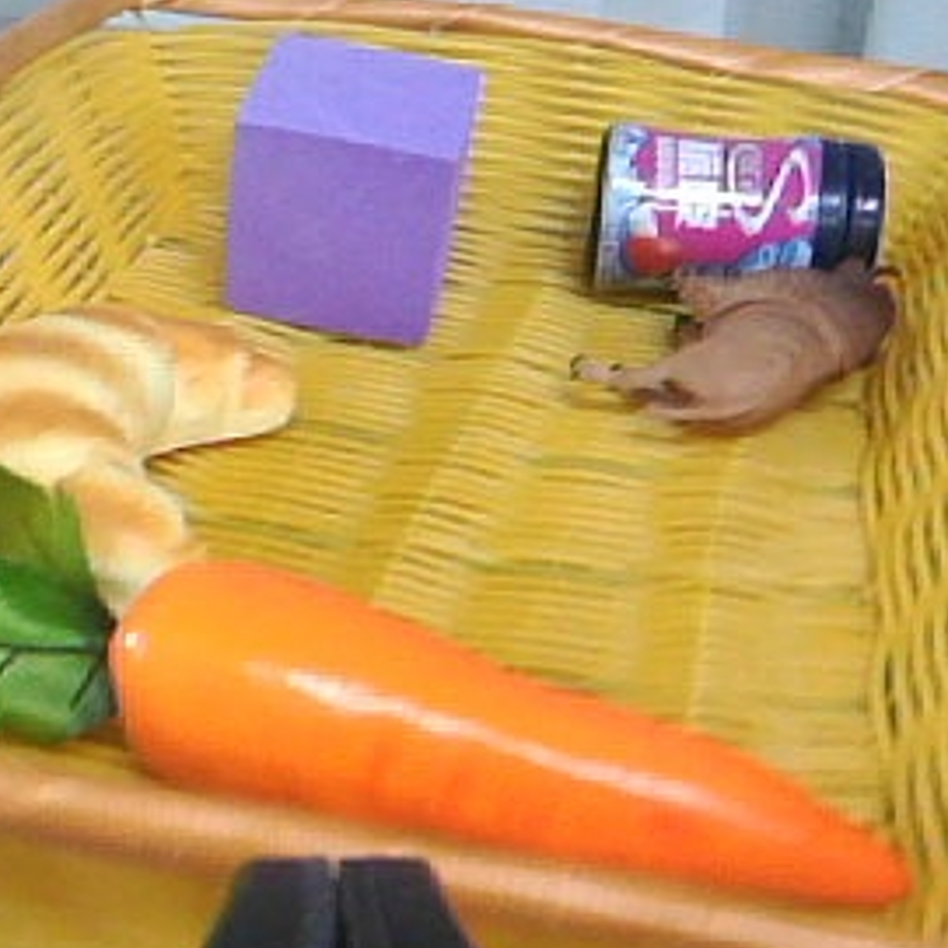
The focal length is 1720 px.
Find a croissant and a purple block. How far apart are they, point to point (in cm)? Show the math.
Croissant: pixel (71, 397), depth ≈ 36.6 cm
Purple block: pixel (351, 159), depth ≈ 44.5 cm
Difference in the image plane ≈ 9.2 cm
Depth difference = 44.5 - 36.6 = 7.9 cm
Straight-line distance = √(difference in the image plane² + depth difference²) = √(9.2² + 7.9²) = 12.1 cm
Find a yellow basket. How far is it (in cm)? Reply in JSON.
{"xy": [942, 589], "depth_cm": 35.9}
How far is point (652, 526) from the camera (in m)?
0.410
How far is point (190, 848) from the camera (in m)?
0.215
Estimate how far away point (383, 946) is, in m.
0.095
